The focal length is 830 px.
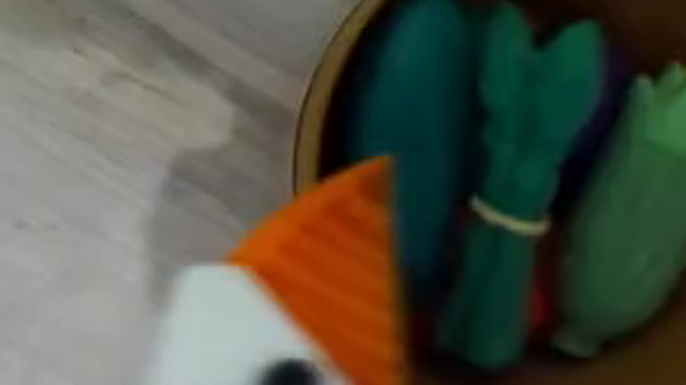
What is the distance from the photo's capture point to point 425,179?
0.762ft

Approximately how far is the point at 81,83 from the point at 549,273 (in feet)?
0.569

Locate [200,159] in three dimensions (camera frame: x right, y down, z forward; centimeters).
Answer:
(-5.2, -1.2, 30.6)

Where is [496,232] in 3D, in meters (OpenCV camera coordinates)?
(0.044, 0.011, 0.236)

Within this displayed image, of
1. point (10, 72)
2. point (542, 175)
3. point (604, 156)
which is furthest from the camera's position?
point (10, 72)

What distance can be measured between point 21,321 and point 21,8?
109 mm

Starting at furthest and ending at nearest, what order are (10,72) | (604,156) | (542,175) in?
(10,72)
(604,156)
(542,175)

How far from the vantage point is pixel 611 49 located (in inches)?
10.31

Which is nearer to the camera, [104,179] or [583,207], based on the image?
[583,207]

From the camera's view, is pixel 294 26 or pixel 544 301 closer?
pixel 544 301

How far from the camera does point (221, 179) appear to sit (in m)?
0.307

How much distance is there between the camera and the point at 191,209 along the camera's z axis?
0.998ft

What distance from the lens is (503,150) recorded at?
0.762 feet

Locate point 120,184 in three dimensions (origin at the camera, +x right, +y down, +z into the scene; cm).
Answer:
(-7.9, -0.3, 29.9)

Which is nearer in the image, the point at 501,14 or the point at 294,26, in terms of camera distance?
the point at 501,14

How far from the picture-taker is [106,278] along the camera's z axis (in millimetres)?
297

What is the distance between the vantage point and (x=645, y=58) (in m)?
0.265

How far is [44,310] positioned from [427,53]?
0.164 metres

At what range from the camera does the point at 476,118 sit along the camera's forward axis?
23.7 centimetres

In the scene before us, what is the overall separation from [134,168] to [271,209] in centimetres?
5.2

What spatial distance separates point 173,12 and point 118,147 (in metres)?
0.053

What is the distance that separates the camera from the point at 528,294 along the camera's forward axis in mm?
245

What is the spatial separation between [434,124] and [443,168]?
1.3cm
